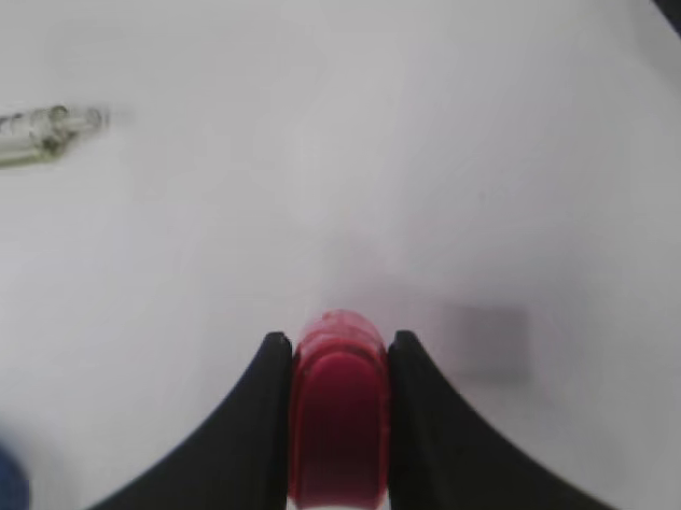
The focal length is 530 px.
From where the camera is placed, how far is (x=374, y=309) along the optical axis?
15.9 cm

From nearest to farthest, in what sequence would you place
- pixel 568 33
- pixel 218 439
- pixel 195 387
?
pixel 218 439 < pixel 568 33 < pixel 195 387

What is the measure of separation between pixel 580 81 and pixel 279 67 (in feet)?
0.284

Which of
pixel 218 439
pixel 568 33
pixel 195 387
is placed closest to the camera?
pixel 218 439

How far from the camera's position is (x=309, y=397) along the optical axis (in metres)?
0.099

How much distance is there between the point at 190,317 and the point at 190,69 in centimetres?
7.9

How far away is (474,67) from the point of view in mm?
150

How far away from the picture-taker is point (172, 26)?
165 millimetres

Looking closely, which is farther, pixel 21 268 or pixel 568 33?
pixel 21 268

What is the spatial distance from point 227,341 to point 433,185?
0.080 m

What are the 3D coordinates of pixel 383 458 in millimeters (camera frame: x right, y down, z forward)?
(8, 39, 104)

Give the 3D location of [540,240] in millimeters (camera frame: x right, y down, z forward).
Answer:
(57, -4, 150)

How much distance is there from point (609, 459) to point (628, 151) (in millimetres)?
86

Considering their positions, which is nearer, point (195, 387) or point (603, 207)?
point (603, 207)

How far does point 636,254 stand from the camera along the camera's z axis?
0.146m

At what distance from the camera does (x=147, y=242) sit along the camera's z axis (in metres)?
0.171

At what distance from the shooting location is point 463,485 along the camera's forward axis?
0.065 m

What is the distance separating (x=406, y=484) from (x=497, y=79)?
0.367 feet

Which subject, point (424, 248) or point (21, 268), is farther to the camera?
point (21, 268)

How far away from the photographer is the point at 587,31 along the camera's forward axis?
5.70 inches

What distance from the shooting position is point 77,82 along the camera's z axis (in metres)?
0.171

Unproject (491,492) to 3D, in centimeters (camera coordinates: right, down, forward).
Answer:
(1.8, 2.8, 6.4)

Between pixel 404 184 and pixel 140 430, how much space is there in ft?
0.381
